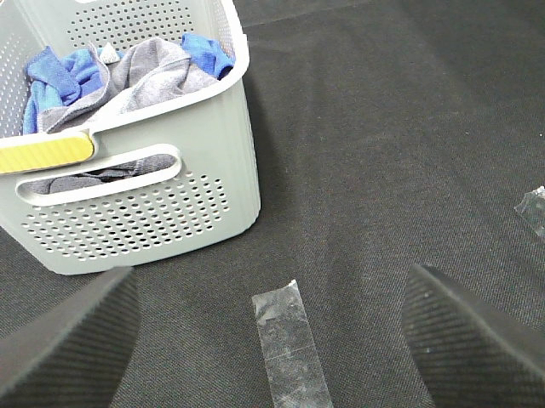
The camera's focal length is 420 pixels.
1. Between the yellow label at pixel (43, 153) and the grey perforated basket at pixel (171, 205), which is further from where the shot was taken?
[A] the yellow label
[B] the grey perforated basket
[B]
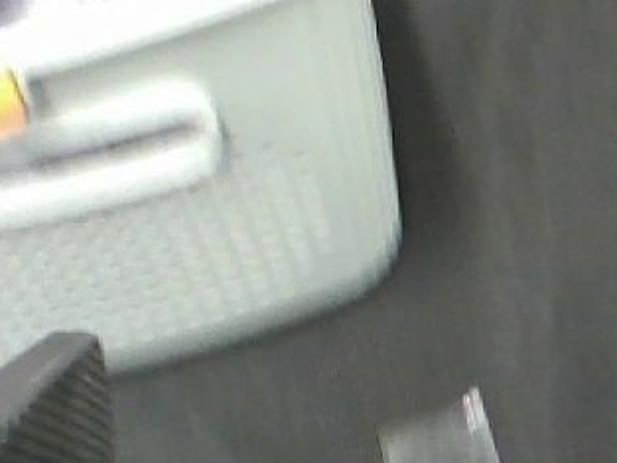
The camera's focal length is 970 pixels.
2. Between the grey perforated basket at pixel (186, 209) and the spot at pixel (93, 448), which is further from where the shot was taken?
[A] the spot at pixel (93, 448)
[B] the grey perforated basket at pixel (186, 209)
[B]
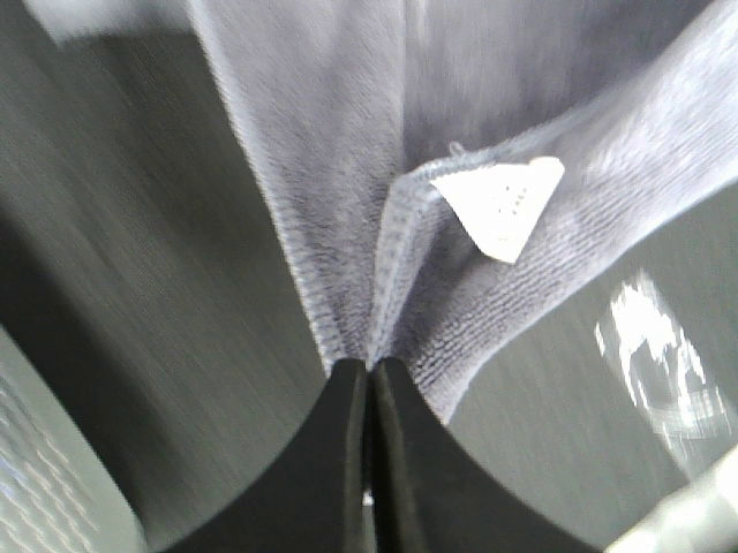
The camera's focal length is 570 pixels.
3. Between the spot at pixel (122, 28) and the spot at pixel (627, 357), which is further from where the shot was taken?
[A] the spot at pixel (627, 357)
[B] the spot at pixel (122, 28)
[A]
